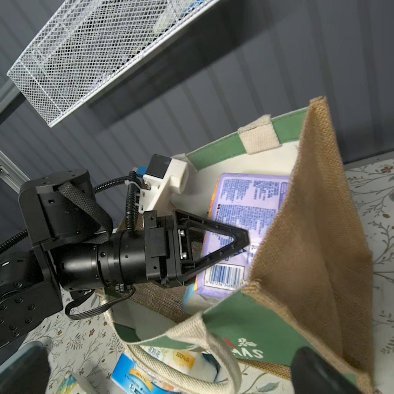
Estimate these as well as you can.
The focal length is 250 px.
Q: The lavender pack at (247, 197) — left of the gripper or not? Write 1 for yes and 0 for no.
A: 0
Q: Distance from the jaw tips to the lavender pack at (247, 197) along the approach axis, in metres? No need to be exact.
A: 0.19m
